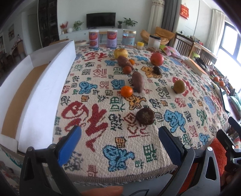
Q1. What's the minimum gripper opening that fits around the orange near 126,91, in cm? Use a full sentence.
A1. The orange near 126,91 is approximately 3.4 cm in width.

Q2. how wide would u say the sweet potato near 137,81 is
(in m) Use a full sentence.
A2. The width of the sweet potato near 137,81 is 0.034 m.

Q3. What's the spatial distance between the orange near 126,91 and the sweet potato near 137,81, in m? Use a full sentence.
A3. The vector from the orange near 126,91 to the sweet potato near 137,81 has a length of 0.048 m.

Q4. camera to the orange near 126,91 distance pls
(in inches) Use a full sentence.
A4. The orange near 126,91 lies at roughly 9.4 in from the camera.

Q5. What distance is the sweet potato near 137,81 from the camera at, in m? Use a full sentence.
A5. The sweet potato near 137,81 sits 0.257 m from the camera.

